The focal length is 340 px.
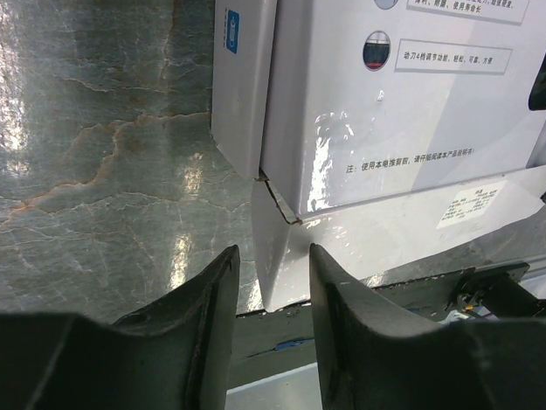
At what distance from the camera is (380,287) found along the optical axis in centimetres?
40.7

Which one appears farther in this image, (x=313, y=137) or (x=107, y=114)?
(x=107, y=114)

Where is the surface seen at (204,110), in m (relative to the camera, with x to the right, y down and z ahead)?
(-0.039, -0.053, 0.195)

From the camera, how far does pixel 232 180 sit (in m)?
0.229

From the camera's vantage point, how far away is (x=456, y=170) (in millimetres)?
174

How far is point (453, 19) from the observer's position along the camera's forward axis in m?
0.134

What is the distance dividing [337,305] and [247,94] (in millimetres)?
94

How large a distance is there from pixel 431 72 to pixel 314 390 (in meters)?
0.467

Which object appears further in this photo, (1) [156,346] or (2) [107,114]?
(2) [107,114]

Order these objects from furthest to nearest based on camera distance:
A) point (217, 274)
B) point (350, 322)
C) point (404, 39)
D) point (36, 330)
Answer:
point (404, 39) → point (217, 274) → point (350, 322) → point (36, 330)

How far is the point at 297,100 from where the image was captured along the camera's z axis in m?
0.120

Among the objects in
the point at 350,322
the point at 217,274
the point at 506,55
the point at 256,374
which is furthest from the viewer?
the point at 256,374

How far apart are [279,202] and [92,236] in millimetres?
129

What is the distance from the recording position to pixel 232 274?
0.125 metres

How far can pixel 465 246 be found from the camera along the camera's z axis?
452mm

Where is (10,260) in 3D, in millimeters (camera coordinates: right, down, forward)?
(-148, 31, 192)

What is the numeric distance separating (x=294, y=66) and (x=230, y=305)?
85 millimetres

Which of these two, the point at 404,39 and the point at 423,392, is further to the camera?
the point at 404,39

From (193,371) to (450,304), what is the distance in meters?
0.561

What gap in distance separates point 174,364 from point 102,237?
0.178 metres

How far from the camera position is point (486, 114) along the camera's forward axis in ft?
0.553

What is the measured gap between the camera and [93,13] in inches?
5.86

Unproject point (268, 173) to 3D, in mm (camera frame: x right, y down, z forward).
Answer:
(-2, -14, 151)
